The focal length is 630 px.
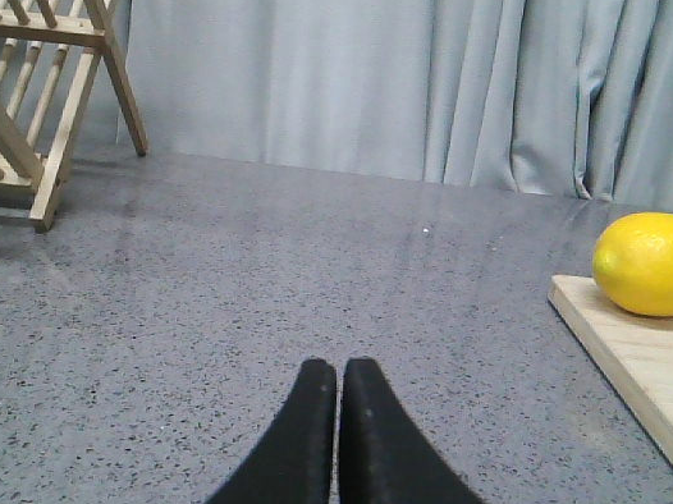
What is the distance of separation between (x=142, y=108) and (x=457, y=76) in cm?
37.1

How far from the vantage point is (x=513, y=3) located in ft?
2.244

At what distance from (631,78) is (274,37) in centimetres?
41.0

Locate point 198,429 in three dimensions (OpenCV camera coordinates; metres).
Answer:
(-0.060, 0.077, 0.279)

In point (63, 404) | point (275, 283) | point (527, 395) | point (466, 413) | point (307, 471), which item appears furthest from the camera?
point (275, 283)

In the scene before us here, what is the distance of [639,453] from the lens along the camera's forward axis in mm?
298

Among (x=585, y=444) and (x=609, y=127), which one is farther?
(x=609, y=127)

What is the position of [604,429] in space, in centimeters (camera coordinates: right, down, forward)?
(13.1, 8.6, 31.4)

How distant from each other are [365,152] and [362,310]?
0.387 meters

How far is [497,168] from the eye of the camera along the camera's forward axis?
2.491 feet

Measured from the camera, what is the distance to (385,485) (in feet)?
0.248

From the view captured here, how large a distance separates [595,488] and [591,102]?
55.5 cm

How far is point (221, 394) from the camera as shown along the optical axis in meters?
0.305

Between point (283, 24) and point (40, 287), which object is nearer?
point (40, 287)

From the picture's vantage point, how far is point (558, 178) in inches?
30.13

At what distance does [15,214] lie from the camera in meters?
0.503

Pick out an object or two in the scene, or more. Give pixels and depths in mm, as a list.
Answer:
- wooden rack (7, 72): 546 mm

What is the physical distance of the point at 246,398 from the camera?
304 millimetres
